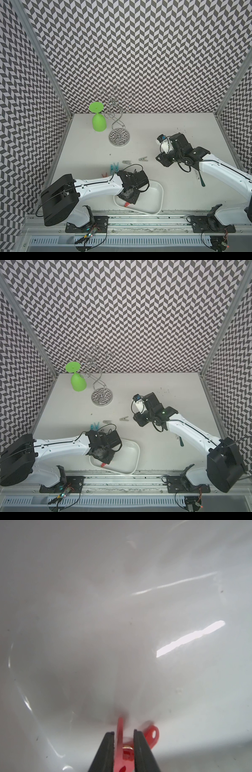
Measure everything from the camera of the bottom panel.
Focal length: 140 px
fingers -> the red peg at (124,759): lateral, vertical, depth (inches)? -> Right by 0.3 in, down by 0.7 in and back by 0.3 in
